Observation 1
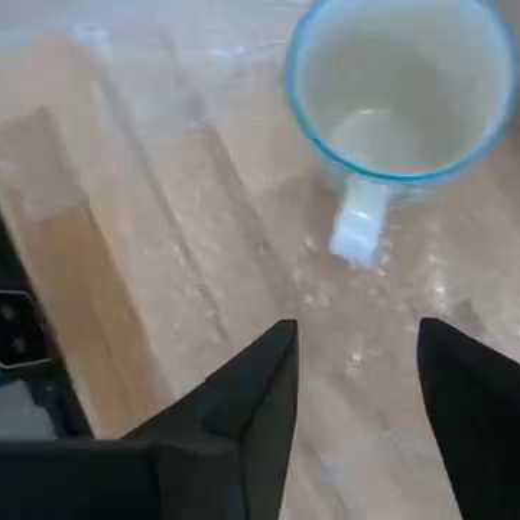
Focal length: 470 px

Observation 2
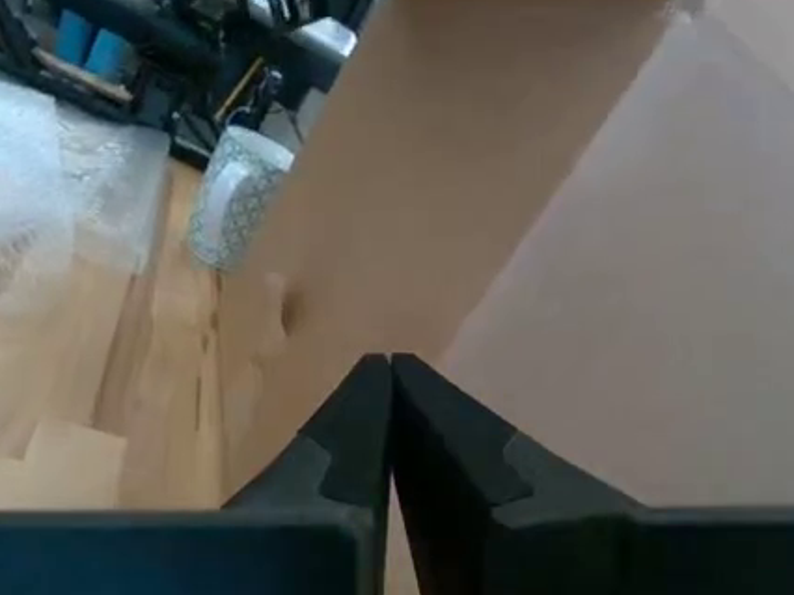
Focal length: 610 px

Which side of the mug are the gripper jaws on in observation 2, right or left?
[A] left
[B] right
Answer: B
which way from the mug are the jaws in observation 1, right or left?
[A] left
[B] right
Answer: A
